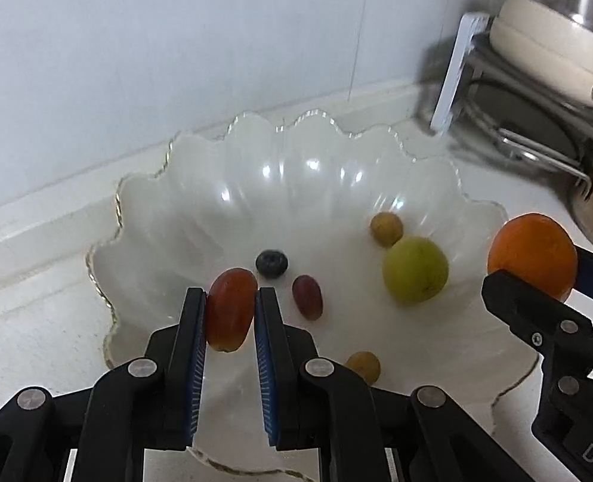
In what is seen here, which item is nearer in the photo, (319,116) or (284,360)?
(284,360)

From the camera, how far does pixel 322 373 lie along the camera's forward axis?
7.8 centimetres

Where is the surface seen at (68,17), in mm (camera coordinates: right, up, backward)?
(-129, 131, -154)

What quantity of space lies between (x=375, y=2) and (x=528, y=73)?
0.190m

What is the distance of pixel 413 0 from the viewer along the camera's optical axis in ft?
1.137

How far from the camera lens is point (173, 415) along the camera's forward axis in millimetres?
65

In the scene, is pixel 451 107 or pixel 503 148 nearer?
pixel 451 107

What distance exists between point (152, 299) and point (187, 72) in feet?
0.535

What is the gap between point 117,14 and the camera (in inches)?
6.87

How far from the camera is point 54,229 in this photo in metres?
0.231

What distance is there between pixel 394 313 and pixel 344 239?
0.247 ft

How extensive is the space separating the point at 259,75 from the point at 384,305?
209 millimetres

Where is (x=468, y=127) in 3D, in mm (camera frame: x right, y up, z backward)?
(268, 162, -495)

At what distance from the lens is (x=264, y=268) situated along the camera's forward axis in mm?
256

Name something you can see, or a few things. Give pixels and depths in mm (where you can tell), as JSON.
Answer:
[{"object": "green round fruit", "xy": [413, 268], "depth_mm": 239}, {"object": "blueberry", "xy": [271, 262], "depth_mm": 257}, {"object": "red-orange oval fruit", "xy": [232, 317], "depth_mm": 114}, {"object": "red grape", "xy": [308, 295], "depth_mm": 244}, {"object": "scalloped white glass bowl", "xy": [175, 181]}, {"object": "orange", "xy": [531, 253], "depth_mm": 126}]

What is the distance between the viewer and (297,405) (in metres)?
0.072

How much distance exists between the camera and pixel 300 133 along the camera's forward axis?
1.003 feet

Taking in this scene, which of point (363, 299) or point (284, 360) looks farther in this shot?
point (363, 299)
